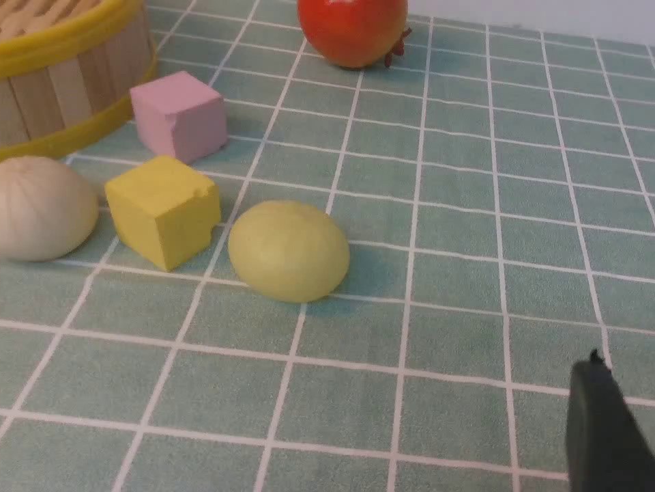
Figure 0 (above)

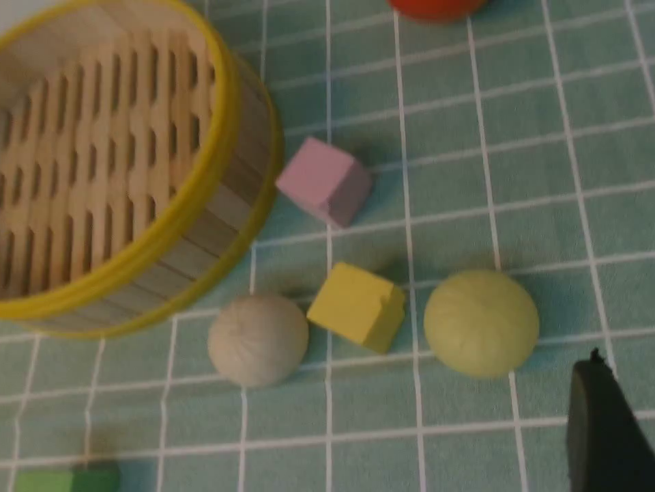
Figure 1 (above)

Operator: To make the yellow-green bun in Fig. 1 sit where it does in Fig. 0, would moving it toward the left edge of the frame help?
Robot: Yes
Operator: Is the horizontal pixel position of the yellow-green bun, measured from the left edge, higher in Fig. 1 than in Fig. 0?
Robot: Yes
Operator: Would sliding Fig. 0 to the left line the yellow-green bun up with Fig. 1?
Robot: No
